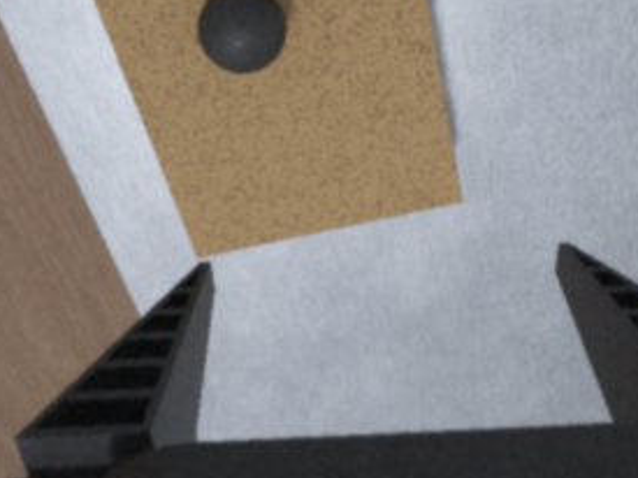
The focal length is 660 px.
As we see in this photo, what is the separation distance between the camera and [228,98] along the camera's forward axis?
0.323 meters

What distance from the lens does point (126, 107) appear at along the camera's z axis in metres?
0.383

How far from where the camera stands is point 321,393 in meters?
0.522

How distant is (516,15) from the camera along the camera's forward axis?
35.3cm

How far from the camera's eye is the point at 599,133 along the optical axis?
0.398m
